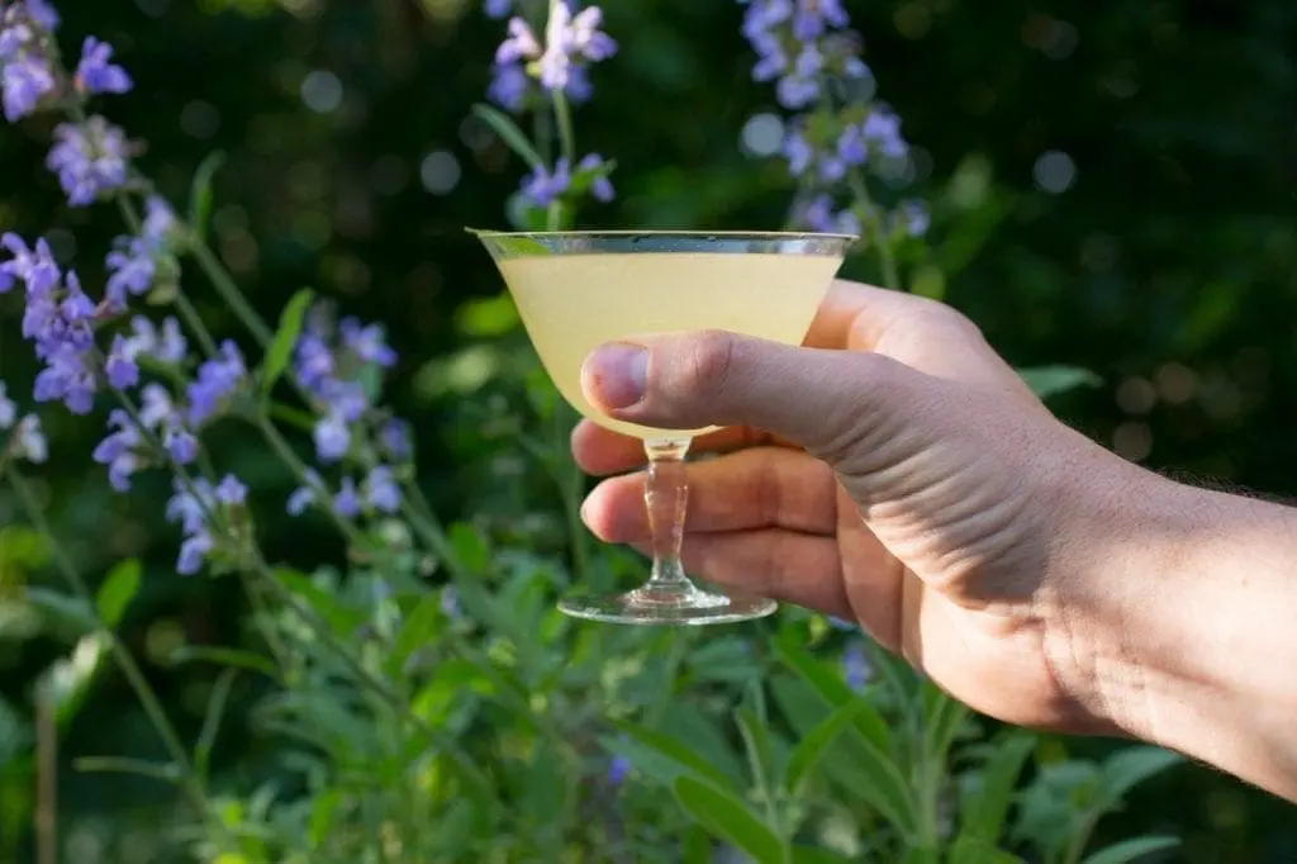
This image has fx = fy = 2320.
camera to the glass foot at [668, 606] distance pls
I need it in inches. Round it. Its depth is about 25 in.
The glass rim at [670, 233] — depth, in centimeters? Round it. The camera is 57 cm from the glass rim at [670, 233].
